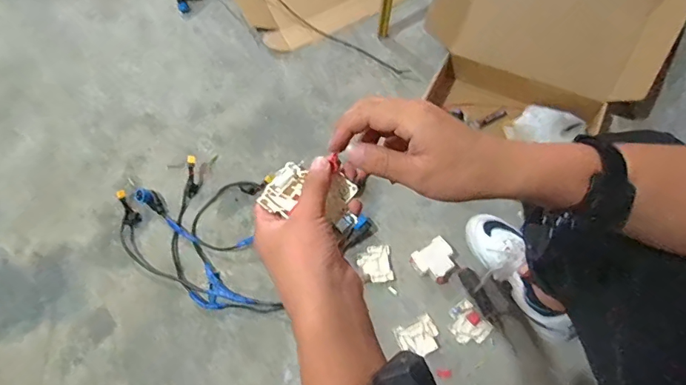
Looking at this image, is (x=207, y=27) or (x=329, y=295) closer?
(x=329, y=295)

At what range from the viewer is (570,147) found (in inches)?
14.08

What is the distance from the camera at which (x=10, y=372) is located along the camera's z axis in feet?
3.000

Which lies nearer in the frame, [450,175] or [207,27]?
[450,175]

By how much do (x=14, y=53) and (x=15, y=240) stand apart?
2.020 feet

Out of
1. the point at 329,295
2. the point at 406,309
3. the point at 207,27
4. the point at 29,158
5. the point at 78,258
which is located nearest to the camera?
the point at 329,295

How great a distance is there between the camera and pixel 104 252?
3.301 ft

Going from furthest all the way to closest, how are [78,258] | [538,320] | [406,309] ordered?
1. [78,258]
2. [406,309]
3. [538,320]

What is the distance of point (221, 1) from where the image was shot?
1.279m

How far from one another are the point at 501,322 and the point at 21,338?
3.185 feet

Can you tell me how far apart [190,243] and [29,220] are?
1.308 ft

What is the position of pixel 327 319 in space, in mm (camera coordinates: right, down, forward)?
(-11, 89, 318)

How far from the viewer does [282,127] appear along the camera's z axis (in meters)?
1.120

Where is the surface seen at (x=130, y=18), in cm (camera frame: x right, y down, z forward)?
(-61.2, -49.9, 130.8)

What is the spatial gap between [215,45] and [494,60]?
2.371ft

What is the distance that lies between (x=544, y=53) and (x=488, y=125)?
0.646 feet

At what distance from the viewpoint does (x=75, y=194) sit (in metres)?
1.071

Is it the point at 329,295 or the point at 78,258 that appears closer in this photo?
the point at 329,295

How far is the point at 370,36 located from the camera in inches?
47.79

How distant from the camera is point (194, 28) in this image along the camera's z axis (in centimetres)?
126.2

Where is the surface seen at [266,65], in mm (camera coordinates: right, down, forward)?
(-201, -332, 1192)

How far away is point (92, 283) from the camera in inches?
38.57

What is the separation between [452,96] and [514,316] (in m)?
0.563
